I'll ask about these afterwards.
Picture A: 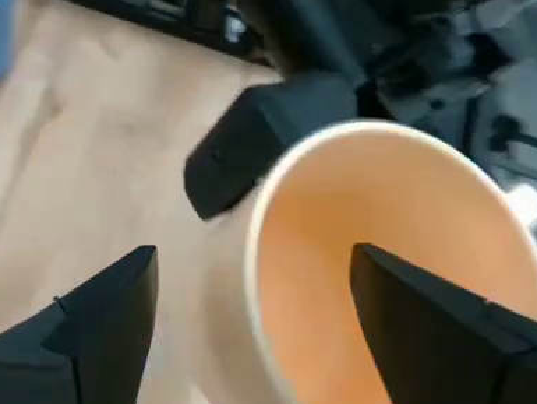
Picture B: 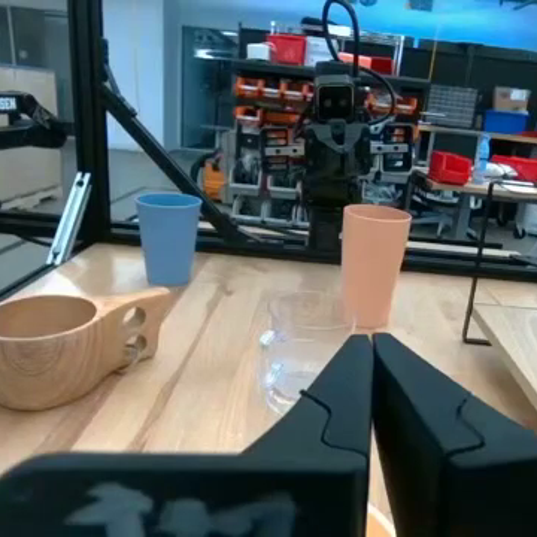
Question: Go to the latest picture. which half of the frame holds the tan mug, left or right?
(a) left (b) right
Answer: a

